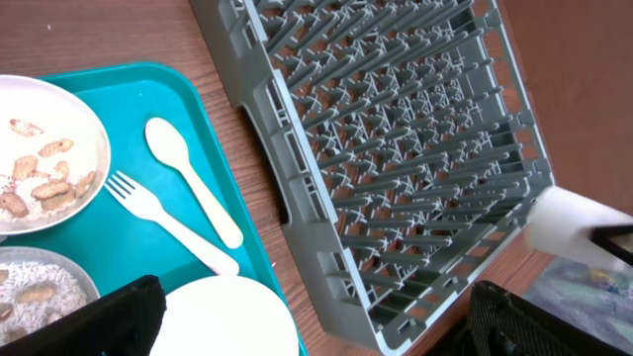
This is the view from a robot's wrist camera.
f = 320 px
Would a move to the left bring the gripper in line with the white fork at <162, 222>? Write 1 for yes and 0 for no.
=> 1
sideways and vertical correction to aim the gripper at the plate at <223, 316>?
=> 10.0 cm to the left and 21.0 cm down
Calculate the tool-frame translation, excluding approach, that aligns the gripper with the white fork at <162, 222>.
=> 15.4 cm to the left and 10.8 cm down
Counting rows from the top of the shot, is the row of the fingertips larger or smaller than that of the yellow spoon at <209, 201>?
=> Larger
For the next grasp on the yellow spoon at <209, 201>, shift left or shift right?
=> Left
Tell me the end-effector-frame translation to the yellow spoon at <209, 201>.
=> 11.6 cm to the left, 10.1 cm down and 22.8 cm forward
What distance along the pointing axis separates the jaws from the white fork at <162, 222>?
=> 19.6 cm
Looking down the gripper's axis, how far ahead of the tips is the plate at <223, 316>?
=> 17.1 cm
